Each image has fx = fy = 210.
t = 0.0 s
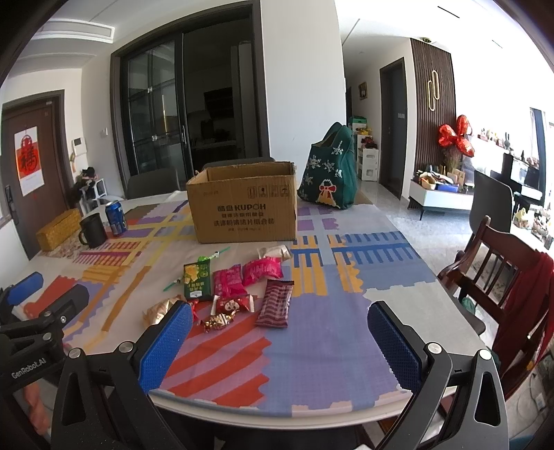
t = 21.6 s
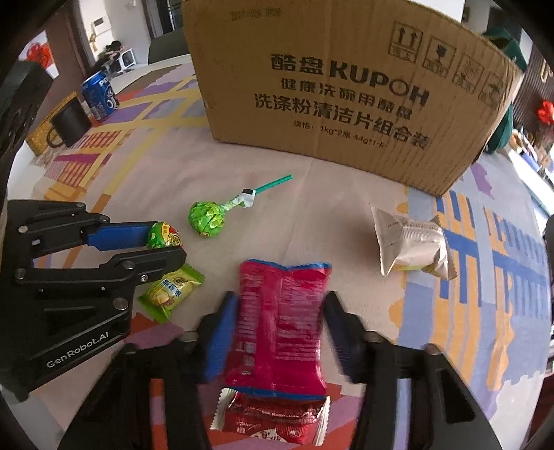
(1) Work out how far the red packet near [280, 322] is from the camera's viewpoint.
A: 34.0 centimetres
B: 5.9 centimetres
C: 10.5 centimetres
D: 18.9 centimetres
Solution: C
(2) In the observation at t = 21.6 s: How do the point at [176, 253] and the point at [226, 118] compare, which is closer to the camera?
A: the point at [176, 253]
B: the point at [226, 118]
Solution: A
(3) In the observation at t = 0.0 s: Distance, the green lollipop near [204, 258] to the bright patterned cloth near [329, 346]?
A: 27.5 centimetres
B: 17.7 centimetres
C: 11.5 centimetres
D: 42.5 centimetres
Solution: A
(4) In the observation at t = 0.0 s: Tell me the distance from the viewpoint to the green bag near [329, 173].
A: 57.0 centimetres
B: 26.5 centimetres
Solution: A
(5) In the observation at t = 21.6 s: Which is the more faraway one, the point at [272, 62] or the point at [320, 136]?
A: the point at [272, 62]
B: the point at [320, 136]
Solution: B
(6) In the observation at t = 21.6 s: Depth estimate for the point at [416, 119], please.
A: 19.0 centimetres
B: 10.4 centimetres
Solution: B
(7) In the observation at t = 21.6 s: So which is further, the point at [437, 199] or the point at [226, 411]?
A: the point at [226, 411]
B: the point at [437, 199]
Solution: B
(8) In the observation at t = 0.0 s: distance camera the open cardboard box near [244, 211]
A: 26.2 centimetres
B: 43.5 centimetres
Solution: B
